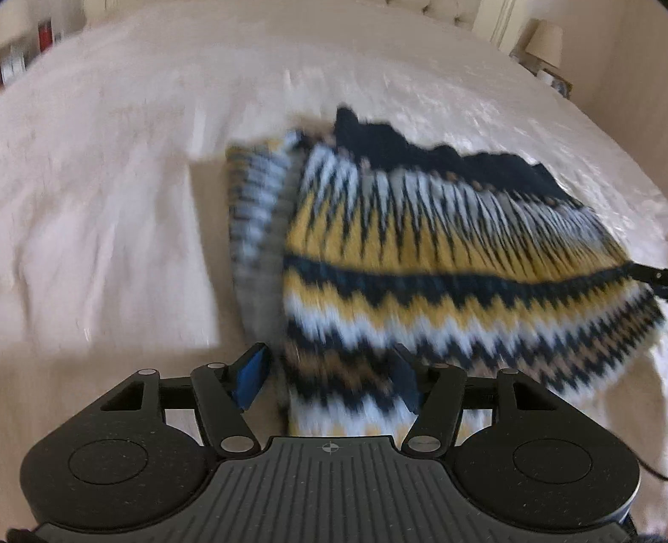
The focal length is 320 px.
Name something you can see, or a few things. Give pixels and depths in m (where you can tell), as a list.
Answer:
- cream bedspread [120, 186]: 0.164 m
- lamp [545, 46]
- small knitted sweater [440, 267]: 0.169 m

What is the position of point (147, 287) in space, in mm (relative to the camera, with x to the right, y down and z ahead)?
(-94, 7, 140)

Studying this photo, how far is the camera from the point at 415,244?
17.6cm

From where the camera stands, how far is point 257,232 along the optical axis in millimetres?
161

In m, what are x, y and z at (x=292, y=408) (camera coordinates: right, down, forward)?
(-0.016, 0.054, 0.116)

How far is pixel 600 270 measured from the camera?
7.95 inches

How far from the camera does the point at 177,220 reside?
166 mm

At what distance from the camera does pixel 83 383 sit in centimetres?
10.6

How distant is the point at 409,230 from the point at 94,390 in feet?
0.615

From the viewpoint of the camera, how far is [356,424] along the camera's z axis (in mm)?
116

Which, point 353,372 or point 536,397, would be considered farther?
point 353,372

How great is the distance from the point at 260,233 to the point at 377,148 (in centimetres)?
12.5

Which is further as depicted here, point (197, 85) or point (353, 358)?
point (197, 85)

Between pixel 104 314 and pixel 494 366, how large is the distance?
0.653 ft

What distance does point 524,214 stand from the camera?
22.3 centimetres

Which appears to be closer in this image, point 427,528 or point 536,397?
point 427,528

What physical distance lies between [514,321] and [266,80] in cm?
32.1

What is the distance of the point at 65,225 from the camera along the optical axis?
136 mm
